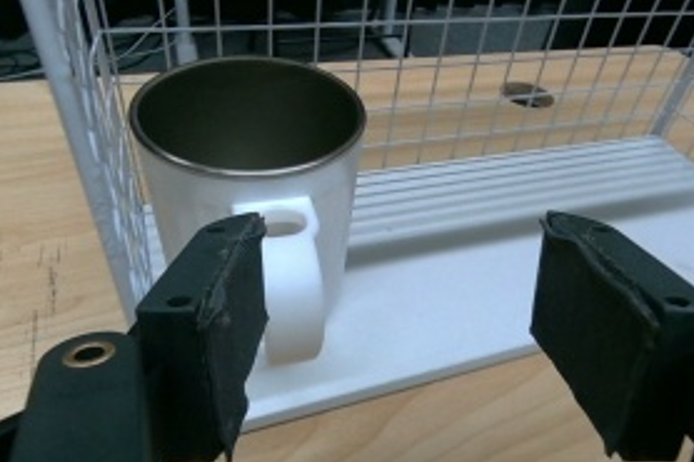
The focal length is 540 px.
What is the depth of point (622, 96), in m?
0.502
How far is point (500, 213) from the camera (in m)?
0.339
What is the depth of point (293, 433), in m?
0.236
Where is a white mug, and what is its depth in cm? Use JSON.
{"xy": [245, 123], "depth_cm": 23.8}
